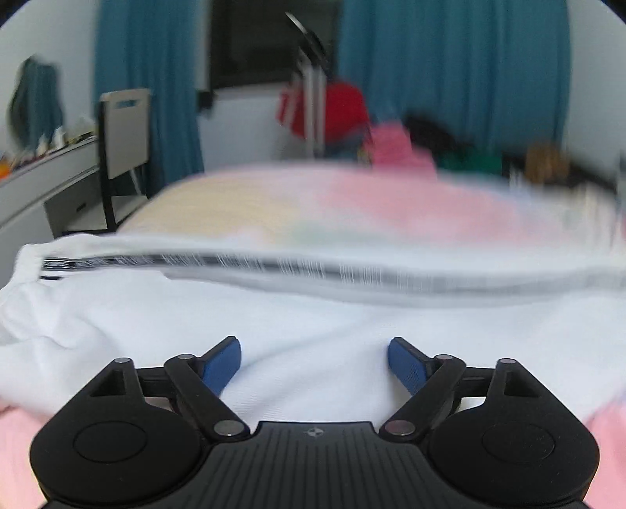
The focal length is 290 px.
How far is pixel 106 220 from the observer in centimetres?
101.5

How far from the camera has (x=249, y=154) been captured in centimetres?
165.3

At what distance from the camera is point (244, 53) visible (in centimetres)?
138.7

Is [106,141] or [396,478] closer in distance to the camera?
[396,478]

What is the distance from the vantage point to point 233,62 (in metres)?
1.421

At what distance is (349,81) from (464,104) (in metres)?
0.711

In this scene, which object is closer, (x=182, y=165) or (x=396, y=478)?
(x=396, y=478)

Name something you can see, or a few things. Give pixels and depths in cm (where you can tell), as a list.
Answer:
- bed (410, 199)
- metal rack (313, 93): 98.5 cm
- chair (123, 132): 94.8 cm
- white desk (43, 176)
- white trousers (313, 313)

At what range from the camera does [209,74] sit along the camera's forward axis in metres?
1.455

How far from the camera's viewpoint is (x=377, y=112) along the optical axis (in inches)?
56.10

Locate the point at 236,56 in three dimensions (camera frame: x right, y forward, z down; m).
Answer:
(-0.442, 1.400, -1.298)

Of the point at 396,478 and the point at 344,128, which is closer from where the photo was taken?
the point at 396,478

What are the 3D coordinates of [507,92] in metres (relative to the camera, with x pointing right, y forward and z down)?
(1.211, 1.261, -1.101)

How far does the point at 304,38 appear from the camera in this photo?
2.740ft

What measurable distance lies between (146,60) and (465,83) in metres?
1.892

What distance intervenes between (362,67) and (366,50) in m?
0.108

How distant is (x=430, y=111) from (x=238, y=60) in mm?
1179

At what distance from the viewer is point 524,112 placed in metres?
1.317
